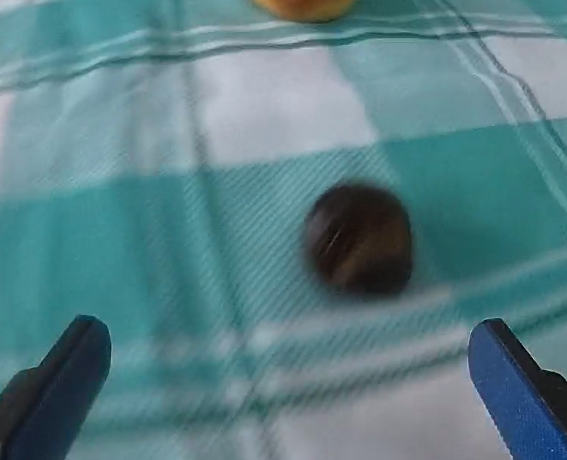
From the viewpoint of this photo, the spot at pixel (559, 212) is 18 cm away.
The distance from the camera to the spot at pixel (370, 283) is 15 cm.
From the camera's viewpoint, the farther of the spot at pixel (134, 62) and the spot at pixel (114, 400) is the spot at pixel (134, 62).
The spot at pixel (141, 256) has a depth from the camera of 16 cm.
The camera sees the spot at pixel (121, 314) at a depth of 15 cm.
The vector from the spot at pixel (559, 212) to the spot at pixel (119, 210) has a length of 19 cm.
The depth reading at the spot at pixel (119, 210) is 17 cm.
